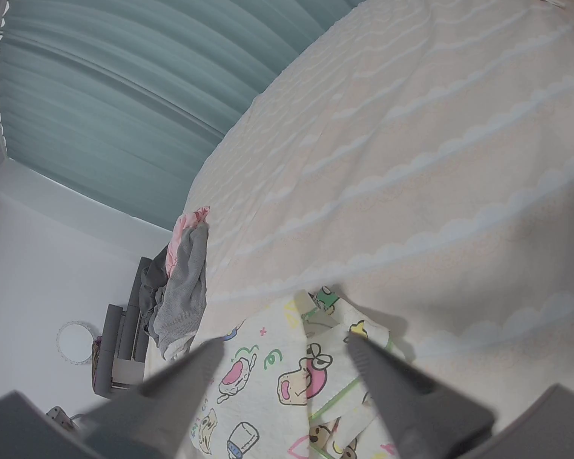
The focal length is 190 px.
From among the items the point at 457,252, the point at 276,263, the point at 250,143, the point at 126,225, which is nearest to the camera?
the point at 457,252

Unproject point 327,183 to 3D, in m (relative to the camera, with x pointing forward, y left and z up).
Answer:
(0.244, -0.052, 0.059)

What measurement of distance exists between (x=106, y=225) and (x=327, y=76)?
2.66 meters

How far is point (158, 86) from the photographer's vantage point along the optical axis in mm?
971

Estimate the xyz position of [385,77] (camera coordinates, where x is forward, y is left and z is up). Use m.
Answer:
(0.233, -0.150, 0.231)

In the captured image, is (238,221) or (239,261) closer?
(239,261)

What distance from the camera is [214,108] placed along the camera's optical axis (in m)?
1.17

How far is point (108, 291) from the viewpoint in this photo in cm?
165.8

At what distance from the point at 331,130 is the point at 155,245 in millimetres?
2596

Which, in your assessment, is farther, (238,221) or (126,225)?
(126,225)

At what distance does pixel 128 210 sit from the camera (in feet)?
6.43

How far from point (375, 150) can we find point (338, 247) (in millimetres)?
119

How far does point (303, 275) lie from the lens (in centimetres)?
21.8

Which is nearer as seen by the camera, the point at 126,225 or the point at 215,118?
the point at 215,118

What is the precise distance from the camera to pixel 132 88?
0.93 meters

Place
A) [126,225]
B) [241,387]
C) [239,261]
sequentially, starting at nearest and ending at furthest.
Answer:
[241,387], [239,261], [126,225]

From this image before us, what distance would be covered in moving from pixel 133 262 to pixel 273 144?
2.43 metres

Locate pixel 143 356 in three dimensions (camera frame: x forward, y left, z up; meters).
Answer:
(1.514, 1.513, -1.335)

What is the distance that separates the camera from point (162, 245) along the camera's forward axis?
224.0 centimetres

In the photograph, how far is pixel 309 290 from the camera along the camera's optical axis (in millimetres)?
203

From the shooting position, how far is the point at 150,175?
158.0 cm

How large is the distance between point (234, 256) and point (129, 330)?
223.5 centimetres

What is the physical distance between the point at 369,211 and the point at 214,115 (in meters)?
1.42
